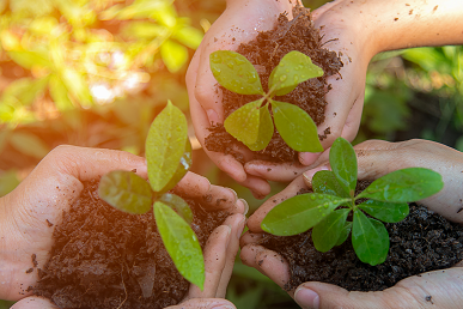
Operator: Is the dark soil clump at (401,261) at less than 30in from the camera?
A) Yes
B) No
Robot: A
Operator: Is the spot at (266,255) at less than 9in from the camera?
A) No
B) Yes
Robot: A
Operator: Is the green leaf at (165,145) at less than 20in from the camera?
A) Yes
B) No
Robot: A
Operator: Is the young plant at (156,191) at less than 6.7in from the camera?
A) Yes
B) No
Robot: B
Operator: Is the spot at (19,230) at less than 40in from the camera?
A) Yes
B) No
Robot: A
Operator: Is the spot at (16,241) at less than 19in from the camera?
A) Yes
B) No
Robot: A
